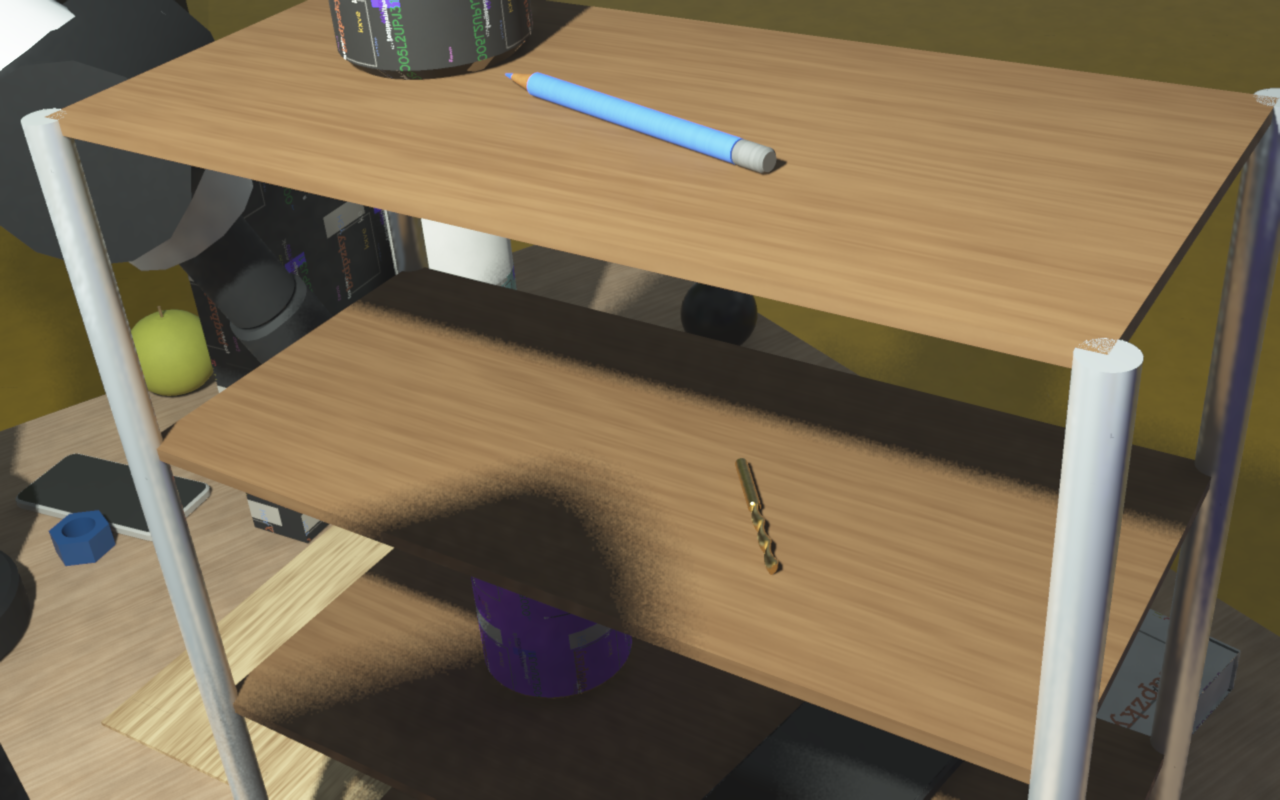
Q1. need distance the ball @ column 718, row 313 to the nut @ column 82, row 538
Roughly is fine.
A1. 53 cm.

Q2. I wonder if the ball @ column 718, row 313 is further away from the camera than the pen @ column 650, row 122. Return a boolean.
A2. True

Q3. Which is closer to the camera if you compare the nut @ column 82, row 538 and the point at column 1225, row 578?
A3. The nut @ column 82, row 538.

Q4. Of the point at column 776, row 307 and the point at column 855, row 435, which one is farther from the camera?
A4. The point at column 776, row 307.

Q5. What's the range from the camera to the point at column 105, row 404? Roughly is fine.
A5. 129 cm.

Q6. I want to know how far the point at column 578, row 533 is from the camera. Roughly is fine.
A6. 58 cm.

